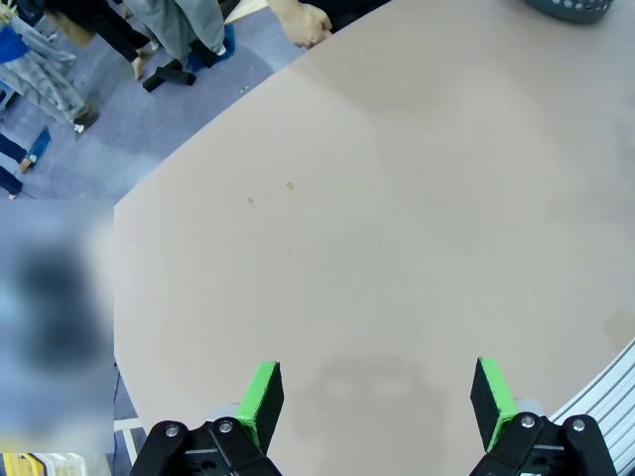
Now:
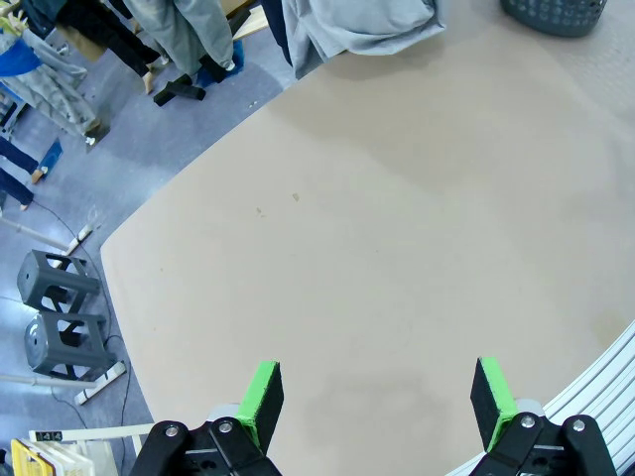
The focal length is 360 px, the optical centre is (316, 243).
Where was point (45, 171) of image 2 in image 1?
[33, 159]
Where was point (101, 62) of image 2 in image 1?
[90, 48]
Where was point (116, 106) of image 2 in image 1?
[105, 93]
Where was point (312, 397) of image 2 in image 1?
[309, 402]
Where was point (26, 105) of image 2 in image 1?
[15, 93]
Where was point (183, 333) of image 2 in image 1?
[170, 332]
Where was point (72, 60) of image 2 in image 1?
[62, 47]
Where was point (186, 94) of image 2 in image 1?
[175, 79]
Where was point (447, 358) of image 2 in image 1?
[456, 361]
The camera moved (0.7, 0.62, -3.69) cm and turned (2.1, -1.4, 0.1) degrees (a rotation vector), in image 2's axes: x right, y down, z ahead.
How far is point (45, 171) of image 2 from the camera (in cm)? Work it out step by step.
Same point in image 1: (33, 159)
Lens distortion: too large to triangulate
Estimated depth ≈ 218.5 cm
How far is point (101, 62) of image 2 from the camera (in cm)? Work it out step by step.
Same point in image 1: (90, 48)
Lens distortion: too large to triangulate
Estimated depth ≈ 248.7 cm
